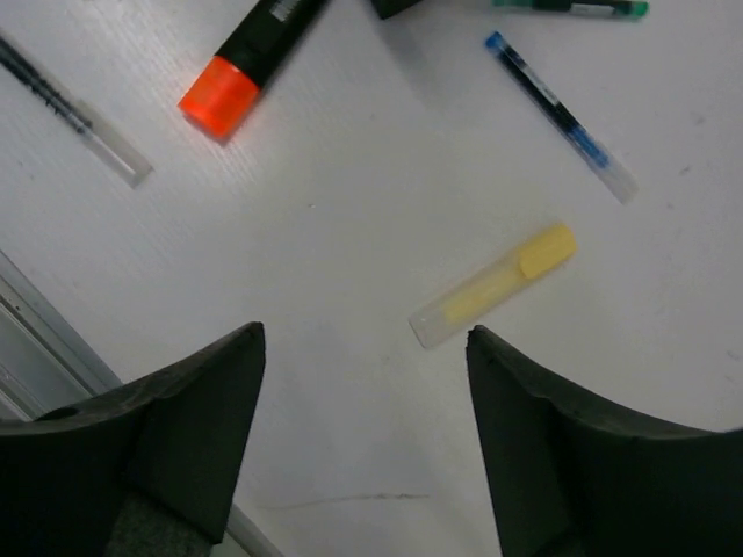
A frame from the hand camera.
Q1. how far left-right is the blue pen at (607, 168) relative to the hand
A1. That's 15.7cm right.

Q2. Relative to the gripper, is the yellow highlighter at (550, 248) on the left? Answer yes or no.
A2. no

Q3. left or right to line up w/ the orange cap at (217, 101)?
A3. Left, as far as I can tell.

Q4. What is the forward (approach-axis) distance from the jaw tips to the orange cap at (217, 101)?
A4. Still 12.9cm.

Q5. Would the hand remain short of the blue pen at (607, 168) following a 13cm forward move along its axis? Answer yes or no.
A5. yes

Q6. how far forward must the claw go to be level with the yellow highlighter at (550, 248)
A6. 11.2cm along the approach axis.

